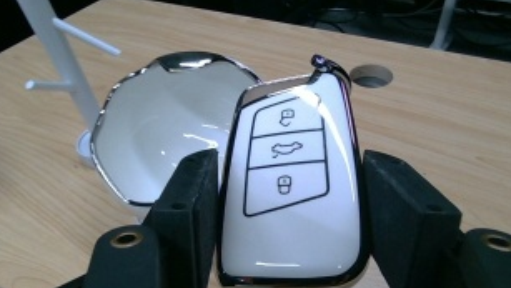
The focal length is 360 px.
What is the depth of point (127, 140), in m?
0.29
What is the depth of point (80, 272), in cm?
28.1
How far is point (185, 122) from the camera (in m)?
0.32
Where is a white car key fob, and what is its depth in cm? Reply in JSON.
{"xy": [292, 245], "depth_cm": 9.1}
